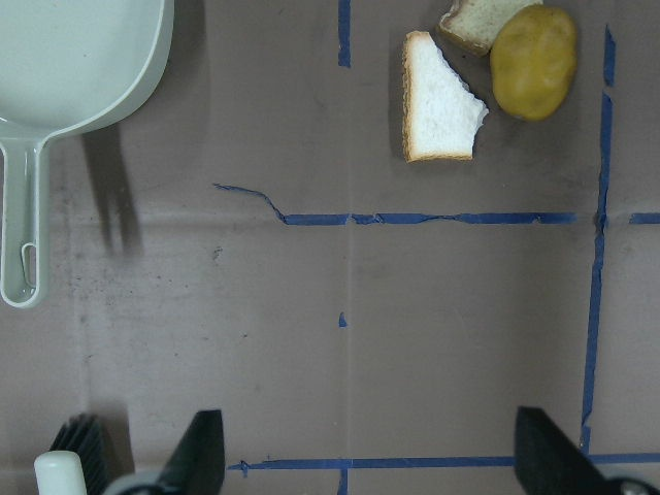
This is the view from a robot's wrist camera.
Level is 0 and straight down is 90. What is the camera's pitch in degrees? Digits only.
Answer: 83
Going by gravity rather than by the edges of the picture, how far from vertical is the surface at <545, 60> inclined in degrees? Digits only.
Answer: 85
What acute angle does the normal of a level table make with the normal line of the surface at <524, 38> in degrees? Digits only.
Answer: 26
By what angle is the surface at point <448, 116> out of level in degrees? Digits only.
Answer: 3
